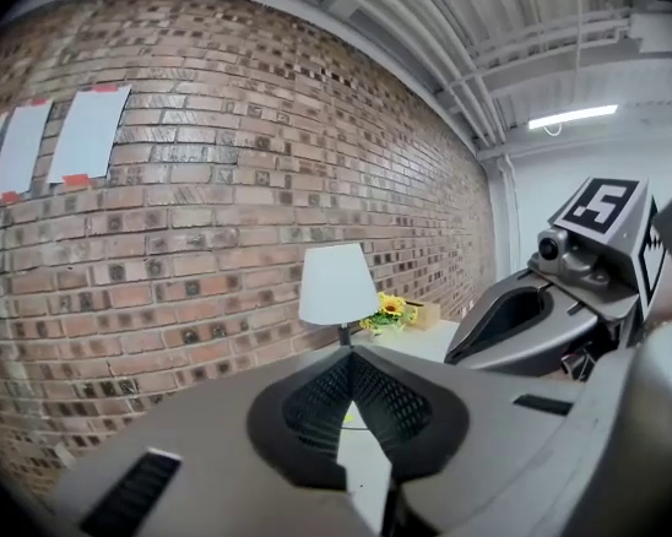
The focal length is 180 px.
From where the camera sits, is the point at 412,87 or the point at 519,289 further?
the point at 412,87

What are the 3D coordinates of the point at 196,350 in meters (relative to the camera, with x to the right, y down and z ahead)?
(-0.376, 0.224, 0.423)

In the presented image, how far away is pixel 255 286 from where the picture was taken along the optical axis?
51.7 centimetres

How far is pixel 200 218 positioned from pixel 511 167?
3.815 metres

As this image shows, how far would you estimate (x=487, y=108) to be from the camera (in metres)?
1.203

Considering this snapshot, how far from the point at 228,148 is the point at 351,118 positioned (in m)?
0.565

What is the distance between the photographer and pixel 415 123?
1012mm

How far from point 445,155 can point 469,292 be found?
4.465 ft

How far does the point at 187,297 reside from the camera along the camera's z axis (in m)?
0.411

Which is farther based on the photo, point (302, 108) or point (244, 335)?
point (302, 108)

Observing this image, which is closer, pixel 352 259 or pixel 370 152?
pixel 352 259

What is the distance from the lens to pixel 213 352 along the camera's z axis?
45.0 cm

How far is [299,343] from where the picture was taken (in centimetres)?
60.4

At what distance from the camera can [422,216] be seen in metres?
1.034

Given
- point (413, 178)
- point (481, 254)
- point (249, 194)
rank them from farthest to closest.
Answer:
1. point (481, 254)
2. point (413, 178)
3. point (249, 194)

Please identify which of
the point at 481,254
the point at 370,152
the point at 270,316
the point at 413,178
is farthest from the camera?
the point at 481,254

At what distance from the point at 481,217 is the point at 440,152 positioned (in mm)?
1329

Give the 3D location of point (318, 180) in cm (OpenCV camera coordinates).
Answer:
(-6.6, -31.1, 61.5)

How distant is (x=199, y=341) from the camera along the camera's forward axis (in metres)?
0.428

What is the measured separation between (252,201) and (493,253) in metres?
3.474

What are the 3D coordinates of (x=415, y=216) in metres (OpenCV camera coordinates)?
(0.453, -0.297, 0.981)

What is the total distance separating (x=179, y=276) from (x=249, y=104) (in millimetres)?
560

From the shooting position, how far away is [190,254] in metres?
0.412
